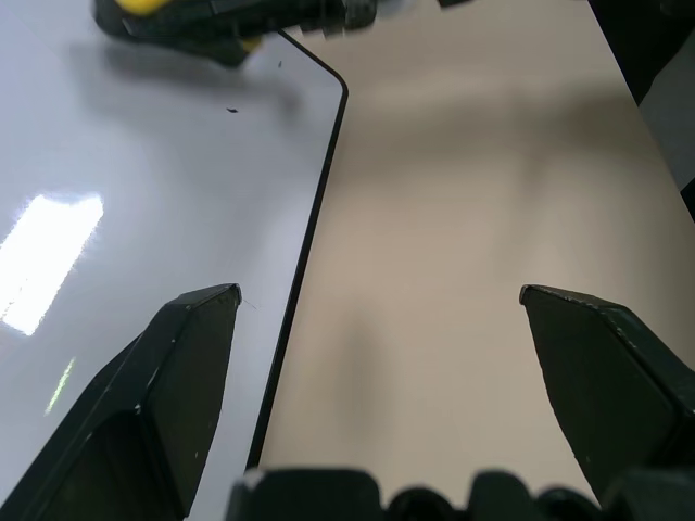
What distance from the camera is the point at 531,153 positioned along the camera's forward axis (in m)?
0.283

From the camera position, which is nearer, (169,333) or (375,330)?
(169,333)

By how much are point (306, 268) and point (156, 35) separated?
0.127m

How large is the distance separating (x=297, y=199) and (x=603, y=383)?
21.2cm

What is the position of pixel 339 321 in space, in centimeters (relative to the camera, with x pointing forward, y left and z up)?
(21.4, 0.4, -2.9)

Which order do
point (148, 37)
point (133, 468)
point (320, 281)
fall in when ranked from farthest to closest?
point (320, 281), point (148, 37), point (133, 468)

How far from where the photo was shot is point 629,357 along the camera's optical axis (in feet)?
0.222

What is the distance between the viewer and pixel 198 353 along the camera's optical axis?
76 mm

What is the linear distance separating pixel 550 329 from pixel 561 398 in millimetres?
14

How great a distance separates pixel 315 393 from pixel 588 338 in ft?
0.448

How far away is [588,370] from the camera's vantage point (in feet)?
0.255

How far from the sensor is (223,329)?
92mm

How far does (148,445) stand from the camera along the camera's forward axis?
61 mm

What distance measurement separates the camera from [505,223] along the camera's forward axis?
0.248 m

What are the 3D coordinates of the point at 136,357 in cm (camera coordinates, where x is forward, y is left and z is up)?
(6.6, 3.2, -1.4)

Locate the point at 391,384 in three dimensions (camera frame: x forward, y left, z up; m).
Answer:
(0.192, -0.020, -0.054)

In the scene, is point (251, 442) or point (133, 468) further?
point (251, 442)

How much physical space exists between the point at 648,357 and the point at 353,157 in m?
0.239

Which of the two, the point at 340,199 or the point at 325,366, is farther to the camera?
the point at 340,199

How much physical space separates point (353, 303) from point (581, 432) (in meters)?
0.147

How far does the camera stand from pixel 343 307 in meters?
0.219

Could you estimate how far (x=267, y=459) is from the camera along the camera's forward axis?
0.178 metres

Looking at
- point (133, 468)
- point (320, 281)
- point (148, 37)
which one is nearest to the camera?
point (133, 468)
